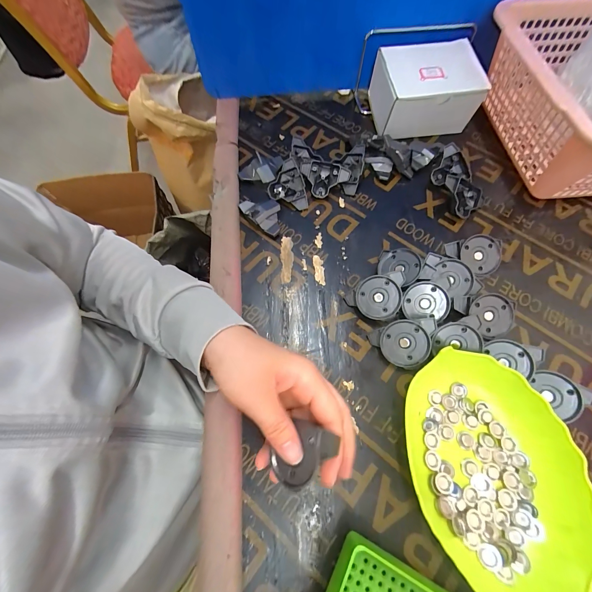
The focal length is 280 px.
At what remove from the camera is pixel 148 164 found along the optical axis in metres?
1.177

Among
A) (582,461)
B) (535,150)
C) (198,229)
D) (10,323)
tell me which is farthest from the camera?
(198,229)

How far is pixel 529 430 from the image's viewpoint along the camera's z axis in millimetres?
228

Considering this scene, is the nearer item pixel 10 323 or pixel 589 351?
pixel 10 323

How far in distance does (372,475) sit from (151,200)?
1.034 meters

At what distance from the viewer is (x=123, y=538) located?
24.9 centimetres

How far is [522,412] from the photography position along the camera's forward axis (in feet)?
0.760

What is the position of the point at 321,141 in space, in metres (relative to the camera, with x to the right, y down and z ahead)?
(0.035, -0.209, 0.378)

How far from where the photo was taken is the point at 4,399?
0.505 ft

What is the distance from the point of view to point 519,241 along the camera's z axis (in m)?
0.318

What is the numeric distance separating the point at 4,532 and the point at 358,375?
246mm

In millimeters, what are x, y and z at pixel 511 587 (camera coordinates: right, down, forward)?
(148, 200, 191)

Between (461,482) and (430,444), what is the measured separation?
0.033m

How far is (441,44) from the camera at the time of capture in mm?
350

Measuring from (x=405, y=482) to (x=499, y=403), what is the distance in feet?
0.345

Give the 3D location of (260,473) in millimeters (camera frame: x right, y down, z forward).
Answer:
(-29, 148, 231)

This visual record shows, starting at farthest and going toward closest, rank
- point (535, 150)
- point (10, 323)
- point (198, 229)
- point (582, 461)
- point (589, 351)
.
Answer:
point (198, 229) → point (535, 150) → point (589, 351) → point (582, 461) → point (10, 323)

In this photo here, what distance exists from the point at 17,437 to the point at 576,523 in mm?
364

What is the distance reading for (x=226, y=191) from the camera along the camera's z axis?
0.339m

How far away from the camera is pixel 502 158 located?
0.358 meters

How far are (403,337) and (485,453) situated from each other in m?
0.112

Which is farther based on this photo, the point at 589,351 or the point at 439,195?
the point at 439,195

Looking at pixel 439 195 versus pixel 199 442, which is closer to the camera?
pixel 199 442
